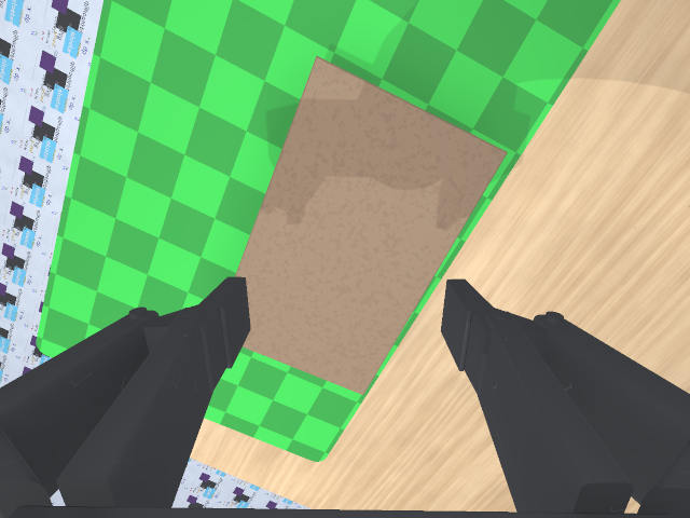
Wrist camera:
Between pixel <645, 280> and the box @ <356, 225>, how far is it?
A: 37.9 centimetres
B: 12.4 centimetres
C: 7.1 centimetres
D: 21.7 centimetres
D
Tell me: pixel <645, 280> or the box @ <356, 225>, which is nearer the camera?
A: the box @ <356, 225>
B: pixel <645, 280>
A
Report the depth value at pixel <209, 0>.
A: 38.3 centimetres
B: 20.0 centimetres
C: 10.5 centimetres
B
